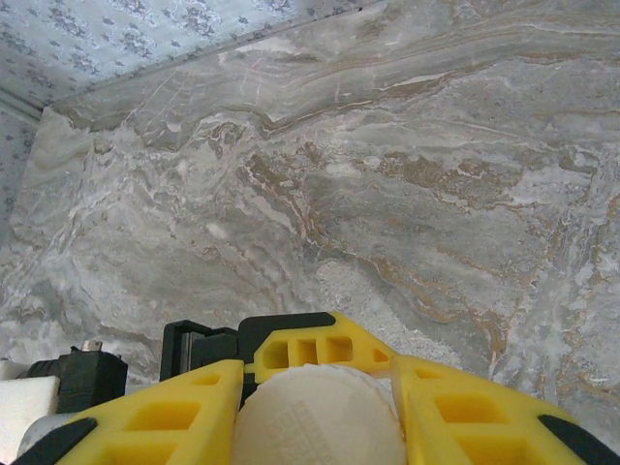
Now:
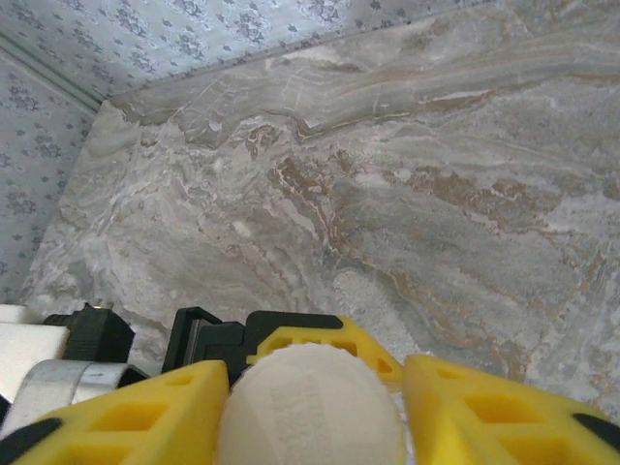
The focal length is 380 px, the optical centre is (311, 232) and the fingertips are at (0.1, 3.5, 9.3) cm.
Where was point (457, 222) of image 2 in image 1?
[429, 204]
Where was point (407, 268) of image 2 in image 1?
[387, 253]
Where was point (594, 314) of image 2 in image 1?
[561, 277]
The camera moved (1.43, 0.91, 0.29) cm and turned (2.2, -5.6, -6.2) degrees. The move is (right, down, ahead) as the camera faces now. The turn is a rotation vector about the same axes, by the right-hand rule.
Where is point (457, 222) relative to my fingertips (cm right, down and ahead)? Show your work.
Match in image 1: (429, 204)
Lens distortion: small
Corrected for the turn = (429, 204) rotated by (-2.2, 5.6, 6.2) degrees = (473, 233)
Shift in x = 473 - 457 = 16 px
Pixels from centre = 473 - 311 = 162 px
Depth = (focal length · move right - pixels from centre · move ahead) / shift = (380 · 1.43 - 162 · 0.29) / 16 = (543.4 - 46.98) / 16 = 496.42 / 16 = 31.0 cm
Right of the camera = (x - centre x) · depth / focal length = (457 - 311) · 31.0 / 380 = 11.9 cm
Down from the camera = (y - centre y) · depth / focal length = (222 - 232) · 31.0 / 380 = -0.8 cm
Offset = (right, down, depth) - fingertips = (11.9, -0.8, 31.0) - (0.1, 3.5, 9.3) = (11.8, -4.3, 21.7) cm
Is that point where the fingertips would close? no
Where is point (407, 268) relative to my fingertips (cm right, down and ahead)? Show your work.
Match in image 1: (387, 253)
Lens distortion: small
Corrected for the turn = (387, 253) rotated by (-2.2, 5.6, 6.2) degrees = (423, 279)
Shift in x = 423 - 407 = 16 px
Pixels from centre = 423 - 311 = 112 px
Depth = (focal length · move right - pixels from centre · move ahead) / shift = (380 · 1.43 - 112 · 0.29) / 16 = (543.4 - 32.48) / 16 = 510.92 / 16 = 31.9 cm
Right of the camera = (x - centre x) · depth / focal length = (407 - 311) · 31.9 / 380 = 8.1 cm
Down from the camera = (y - centre y) · depth / focal length = (268 - 232) · 31.9 / 380 = 3.0 cm
Offset = (right, down, depth) - fingertips = (8.1, 3.0, 31.9) - (0.1, 3.5, 9.3) = (8.0, -0.5, 22.6) cm
Is that point where the fingertips would close? no
